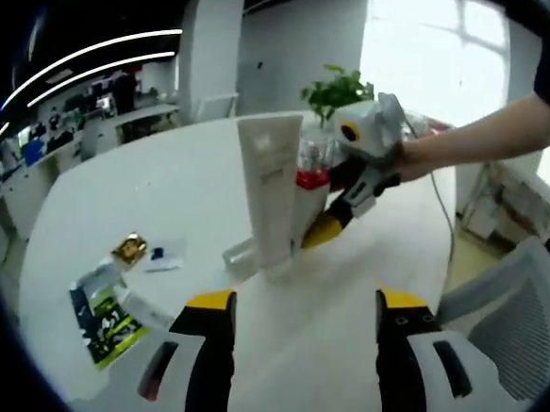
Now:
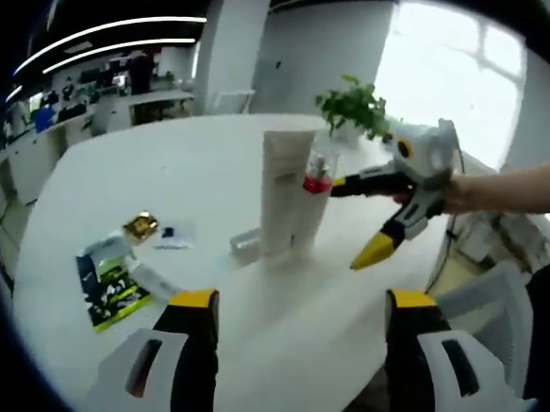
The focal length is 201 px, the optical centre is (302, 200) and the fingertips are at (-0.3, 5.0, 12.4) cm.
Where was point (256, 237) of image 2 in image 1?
[250, 248]
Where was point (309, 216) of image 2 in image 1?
[308, 216]
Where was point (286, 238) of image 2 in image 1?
[284, 246]
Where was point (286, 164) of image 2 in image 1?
[271, 159]
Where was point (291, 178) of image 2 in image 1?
[278, 175]
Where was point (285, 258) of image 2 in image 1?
[286, 268]
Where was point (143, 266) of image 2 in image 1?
[133, 295]
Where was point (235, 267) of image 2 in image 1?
[231, 284]
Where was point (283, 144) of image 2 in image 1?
[263, 136]
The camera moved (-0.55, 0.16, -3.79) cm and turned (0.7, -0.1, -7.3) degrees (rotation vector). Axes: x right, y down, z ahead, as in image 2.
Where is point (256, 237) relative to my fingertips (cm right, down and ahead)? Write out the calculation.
Match in image 1: (250, 248)
Lens distortion: small
With the camera's turn undone = (250, 248) rotated by (-0.7, 0.1, 7.3) degrees = (244, 244)
Parallax in x = 244 - 256 = -12 px
Pixels from centre = 244 - 302 = -58 px
Depth = (focal length × move right - pixels from centre × move ahead) / parallax = (201 × (-0.55) - (-58) × (-3.79)) / (-12) = (-110.55 - 219.82) / (-12) = -330.37 / (-12) = 27.5 cm
Right of the camera ≈ -6.5 cm
Down from the camera ≈ 5.1 cm
From the fingertips = (right, down, depth) - fingertips = (-6.5, 5.1, 27.5) - (-0.3, 5.0, 12.4) = (-6.2, 0.1, 15.1) cm
Between the fingers? no
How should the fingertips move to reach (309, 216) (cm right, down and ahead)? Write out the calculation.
Match in image 1: (308, 216)
Lens distortion: small
With the camera's turn undone = (308, 216) rotated by (-0.7, 0.1, 7.3) degrees = (306, 219)
Parallax in x = 306 - 309 = -3 px, too small to triangulate
Depth ≈ 25.7 cm
Right of the camera = (x - centre x) × depth / focal length = (309 - 302) × 25.7 / 201 = 0.9 cm
Down from the camera = (y - centre y) × depth / focal length = (216 - 200) × 25.7 / 201 = 2.0 cm
From the fingertips = (right, down, depth) - fingertips = (0.9, 2.0, 25.7) - (-0.3, 5.0, 12.4) = (1.2, -3.0, 13.3) cm
Between the fingers? no
